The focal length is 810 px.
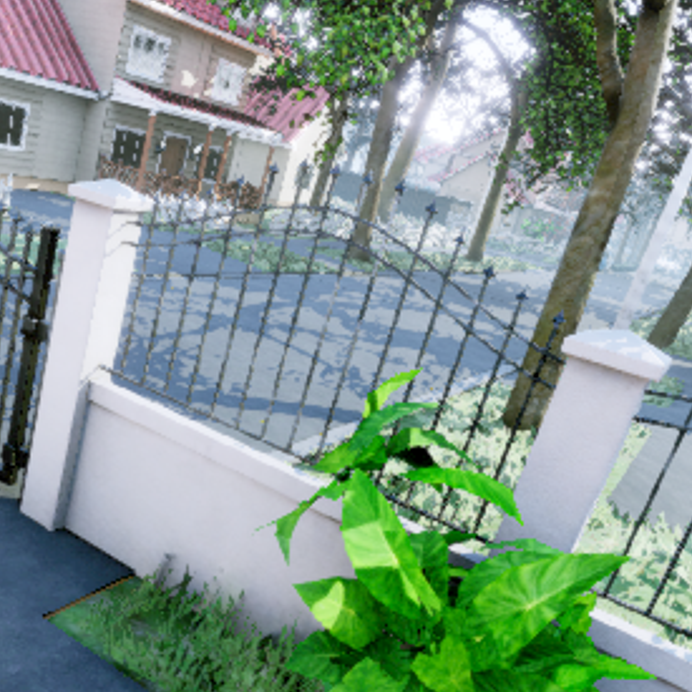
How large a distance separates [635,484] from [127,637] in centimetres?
831

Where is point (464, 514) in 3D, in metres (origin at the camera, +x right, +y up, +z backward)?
(1.03, -1.61, -7.83)

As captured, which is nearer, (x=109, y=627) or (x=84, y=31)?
(x=109, y=627)

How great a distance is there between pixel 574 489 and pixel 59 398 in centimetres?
347

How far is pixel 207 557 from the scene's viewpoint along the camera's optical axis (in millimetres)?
5307

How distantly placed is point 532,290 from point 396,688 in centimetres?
3502

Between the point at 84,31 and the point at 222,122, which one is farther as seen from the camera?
the point at 222,122

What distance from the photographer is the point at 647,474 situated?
1207 cm

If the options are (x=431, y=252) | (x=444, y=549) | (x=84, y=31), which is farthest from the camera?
(x=431, y=252)

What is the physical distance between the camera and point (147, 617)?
5160mm

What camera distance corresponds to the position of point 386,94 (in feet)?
95.4

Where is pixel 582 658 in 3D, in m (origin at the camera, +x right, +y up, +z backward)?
(1.04, -1.45, -3.88)

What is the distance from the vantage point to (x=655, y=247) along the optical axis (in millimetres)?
19167

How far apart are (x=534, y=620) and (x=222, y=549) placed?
299cm

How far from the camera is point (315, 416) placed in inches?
421

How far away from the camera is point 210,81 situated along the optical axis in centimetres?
3034

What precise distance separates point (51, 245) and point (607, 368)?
378 centimetres

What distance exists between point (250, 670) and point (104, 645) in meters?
0.94

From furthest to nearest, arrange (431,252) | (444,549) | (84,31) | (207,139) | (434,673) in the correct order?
(431,252), (207,139), (84,31), (444,549), (434,673)

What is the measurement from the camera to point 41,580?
508 cm

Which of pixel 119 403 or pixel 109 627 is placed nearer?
pixel 109 627

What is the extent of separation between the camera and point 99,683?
169 inches

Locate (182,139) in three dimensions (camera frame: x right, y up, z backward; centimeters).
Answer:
(-625, 753, -2998)
